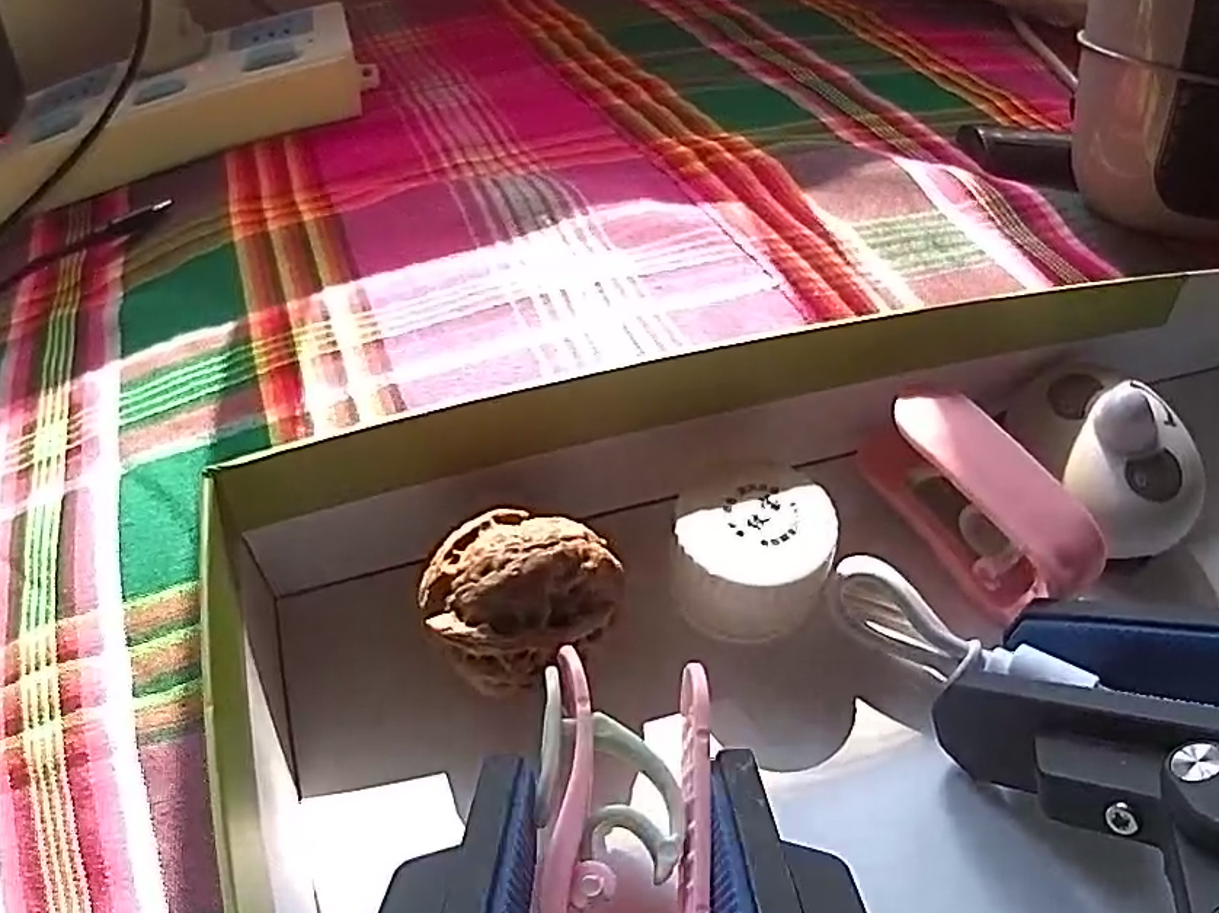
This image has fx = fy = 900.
Moving the walnut and the white power strip only sideways so that one eclipses the other as seen from the camera, which does the eclipsing, the walnut or the white power strip?
The walnut
If a function returns true when its first argument is farther from the camera, does `check(the white power strip, the walnut)` return true?
Yes
If the white power strip were pushed sideways toward the image's nearest edge, would it go left or right?
Left
If the white power strip and the walnut swapped places, which way would the white power strip have to move across the image, right or left?
Right
